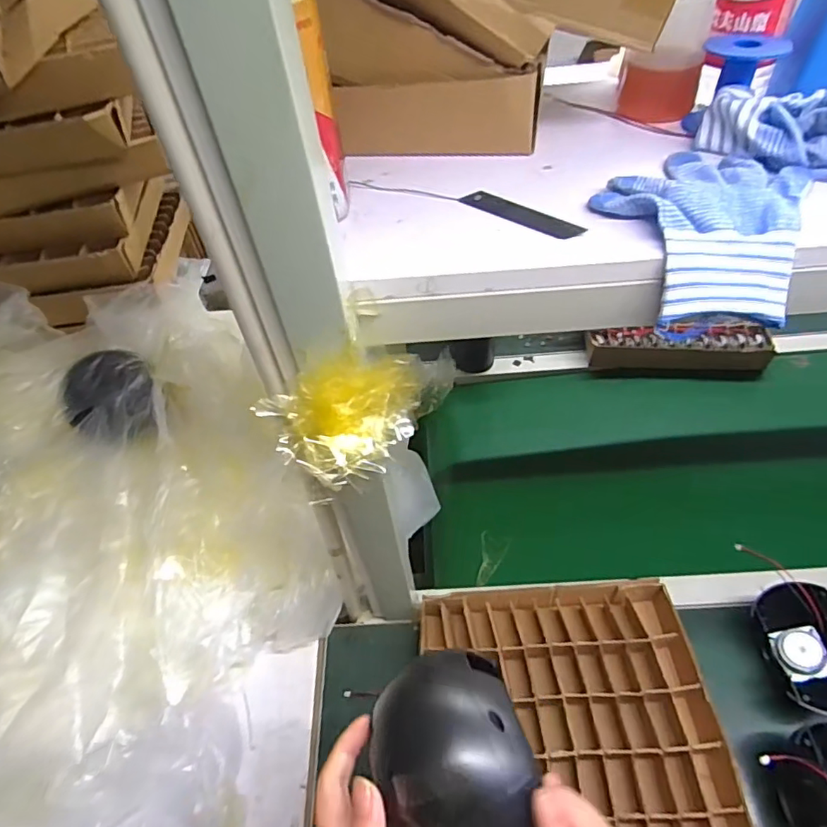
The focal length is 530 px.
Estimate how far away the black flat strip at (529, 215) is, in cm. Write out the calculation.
Edges: (466, 195), (578, 236)
True size ≈ 8.8 cm
Apparent size = √((578 - 466)² + (236 - 195)²) = 119 px
Distance = focal length × true size / apparent size = 530 × 8.8 / 119 = 39.2 cm
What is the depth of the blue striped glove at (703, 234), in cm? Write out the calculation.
Edges: (586, 205), (801, 205)
True size ≈ 15.3 cm
Apparent size = 801 - 586 = 215 px
Distance = focal length × true size / apparent size = 530 × 15.3 / 215 = 37.7 cm
